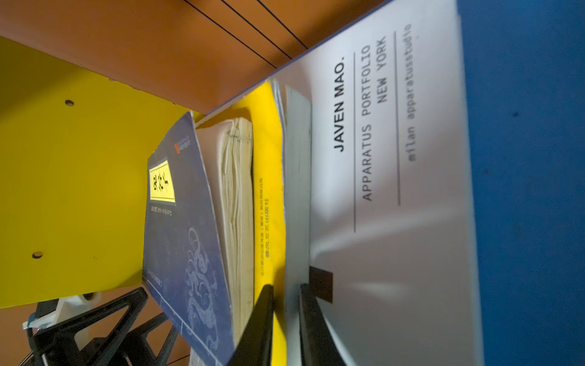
So in this frame, is the large white book at 395,222 off to the right or the left of the gripper?
A. left
B. right
Answer: B
To end up at the large white book at 395,222, should the yellow book at 269,205 be nudged left or right?
A. right
B. left
Answer: A
